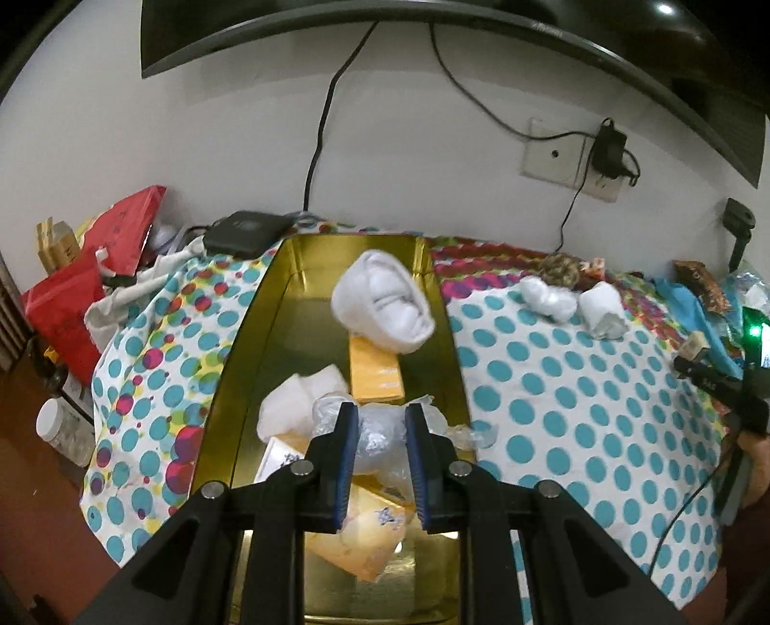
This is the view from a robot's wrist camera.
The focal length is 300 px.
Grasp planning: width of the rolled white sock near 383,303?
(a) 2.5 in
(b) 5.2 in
(a) 2.5 in
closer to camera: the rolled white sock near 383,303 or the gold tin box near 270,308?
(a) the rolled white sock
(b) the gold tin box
(a) the rolled white sock
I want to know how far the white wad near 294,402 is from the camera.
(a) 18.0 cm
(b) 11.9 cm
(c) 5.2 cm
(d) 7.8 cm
(a) 18.0 cm
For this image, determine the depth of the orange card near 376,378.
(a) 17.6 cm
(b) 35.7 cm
(a) 17.6 cm
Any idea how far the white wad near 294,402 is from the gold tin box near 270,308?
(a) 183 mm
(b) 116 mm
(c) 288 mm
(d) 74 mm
(b) 116 mm
